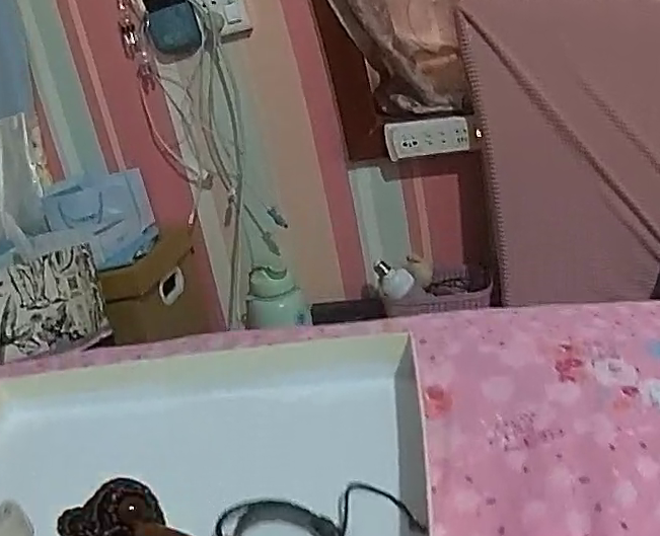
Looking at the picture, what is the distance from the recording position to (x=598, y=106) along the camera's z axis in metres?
0.942

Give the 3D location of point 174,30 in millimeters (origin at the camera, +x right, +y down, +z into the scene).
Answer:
(-245, -426, 1022)

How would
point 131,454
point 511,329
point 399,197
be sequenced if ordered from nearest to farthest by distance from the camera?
1. point 131,454
2. point 511,329
3. point 399,197

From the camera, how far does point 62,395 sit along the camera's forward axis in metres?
0.448

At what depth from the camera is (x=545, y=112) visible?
950 millimetres

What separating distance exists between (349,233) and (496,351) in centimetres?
74.2

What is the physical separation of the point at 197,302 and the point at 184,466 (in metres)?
0.812

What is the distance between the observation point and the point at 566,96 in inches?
37.18

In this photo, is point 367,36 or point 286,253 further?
point 286,253

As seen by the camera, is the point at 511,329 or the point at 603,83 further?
the point at 603,83

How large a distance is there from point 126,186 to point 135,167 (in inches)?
2.62

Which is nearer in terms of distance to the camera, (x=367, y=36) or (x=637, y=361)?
(x=637, y=361)

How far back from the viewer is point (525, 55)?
3.097 ft

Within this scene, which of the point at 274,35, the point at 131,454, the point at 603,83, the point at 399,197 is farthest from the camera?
the point at 399,197

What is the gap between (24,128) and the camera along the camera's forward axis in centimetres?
109.8

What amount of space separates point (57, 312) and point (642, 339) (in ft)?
2.297

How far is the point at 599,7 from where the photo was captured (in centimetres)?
93.0

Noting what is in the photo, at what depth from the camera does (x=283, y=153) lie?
1.114 m

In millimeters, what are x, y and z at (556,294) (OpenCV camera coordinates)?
(379, 27, 1003)

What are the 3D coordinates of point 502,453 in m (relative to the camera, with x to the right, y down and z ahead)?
(0.099, 0.098, 0.332)

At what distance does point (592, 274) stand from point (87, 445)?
85.7cm

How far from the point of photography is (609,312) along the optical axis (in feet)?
1.553

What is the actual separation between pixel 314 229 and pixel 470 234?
0.289m
